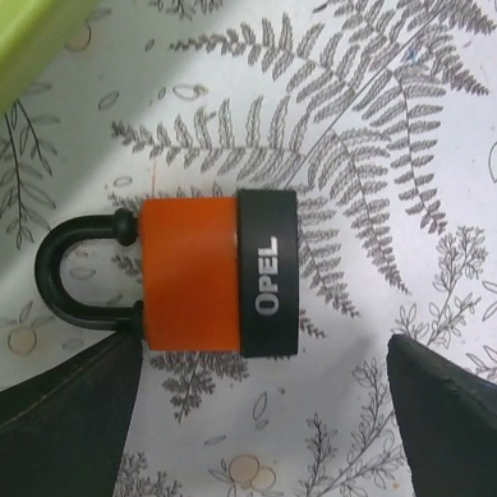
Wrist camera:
> So how long's the small red padlock at pixel (219,256)?
7.5 centimeters
> Check whether the small red padlock at pixel (219,256) measures more than 9 centimeters from side to side. Write 1 for yes and 0 for no.
0
